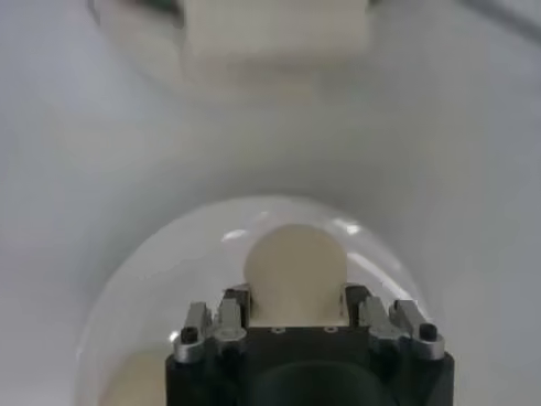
Q1. Which is the closer of the two, pixel (x=241, y=224) or pixel (x=489, y=52)?
A1. pixel (x=241, y=224)

Q2. From this vantage point, how far off is pixel (x=64, y=67) (centimetres)? A rough figure will do. Digits only.
A2. 31

Q3. Distance between pixel (x=539, y=370) and pixel (x=241, y=224) please
Report lengths in centimetres. A rough figure will do. Digits only.
A3. 33

Q4. Measure how far pixel (x=489, y=52) and pixel (x=79, y=271) are from each other. Report lengths in centimetres. A rough figure will do. Digits only.
A4. 43

